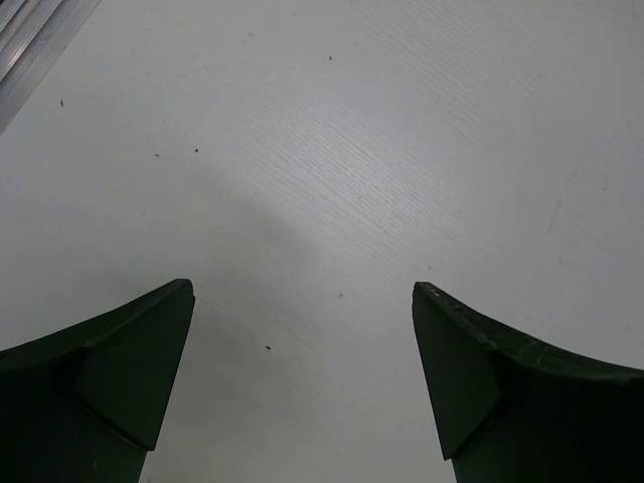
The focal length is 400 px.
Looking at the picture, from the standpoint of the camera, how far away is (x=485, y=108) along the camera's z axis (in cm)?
31.0

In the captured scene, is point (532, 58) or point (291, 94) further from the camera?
point (532, 58)

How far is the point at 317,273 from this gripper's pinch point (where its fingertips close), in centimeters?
14.6

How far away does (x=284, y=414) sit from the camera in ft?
0.971

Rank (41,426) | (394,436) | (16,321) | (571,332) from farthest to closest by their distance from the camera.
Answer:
(571,332)
(394,436)
(16,321)
(41,426)

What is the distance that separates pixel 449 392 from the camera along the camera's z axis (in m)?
0.107

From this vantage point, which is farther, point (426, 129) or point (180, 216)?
point (426, 129)

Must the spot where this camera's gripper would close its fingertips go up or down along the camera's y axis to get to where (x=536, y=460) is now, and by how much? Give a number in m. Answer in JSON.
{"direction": "down", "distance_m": 0.021}

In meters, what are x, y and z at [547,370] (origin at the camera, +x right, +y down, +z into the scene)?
(0.039, 0.021, 0.065)

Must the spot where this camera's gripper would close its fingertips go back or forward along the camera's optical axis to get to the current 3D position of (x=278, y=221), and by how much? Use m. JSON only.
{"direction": "forward", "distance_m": 0.140}

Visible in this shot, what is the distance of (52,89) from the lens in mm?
263

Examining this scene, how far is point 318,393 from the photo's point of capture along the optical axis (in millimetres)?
299

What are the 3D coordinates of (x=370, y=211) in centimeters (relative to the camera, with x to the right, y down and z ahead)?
(4.3, -2.5, 29.9)

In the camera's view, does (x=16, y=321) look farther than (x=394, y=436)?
No

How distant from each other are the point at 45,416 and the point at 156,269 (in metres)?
0.216

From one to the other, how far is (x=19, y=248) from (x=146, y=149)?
108 mm

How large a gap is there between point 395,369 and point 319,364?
6.1cm

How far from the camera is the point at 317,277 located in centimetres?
29.5

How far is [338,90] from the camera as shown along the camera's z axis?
0.292 m

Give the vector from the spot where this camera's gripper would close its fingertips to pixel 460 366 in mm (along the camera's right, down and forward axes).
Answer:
(42, 14, -50)

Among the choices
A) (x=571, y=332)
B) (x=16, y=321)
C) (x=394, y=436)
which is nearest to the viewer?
(x=16, y=321)

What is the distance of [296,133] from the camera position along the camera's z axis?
288 mm

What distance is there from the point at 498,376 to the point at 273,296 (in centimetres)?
22.4

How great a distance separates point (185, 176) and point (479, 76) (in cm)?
23.8

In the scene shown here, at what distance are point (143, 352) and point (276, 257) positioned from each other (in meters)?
0.182

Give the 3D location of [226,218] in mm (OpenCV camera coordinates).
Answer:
(-63, -19, 284)

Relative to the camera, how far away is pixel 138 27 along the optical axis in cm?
26.9
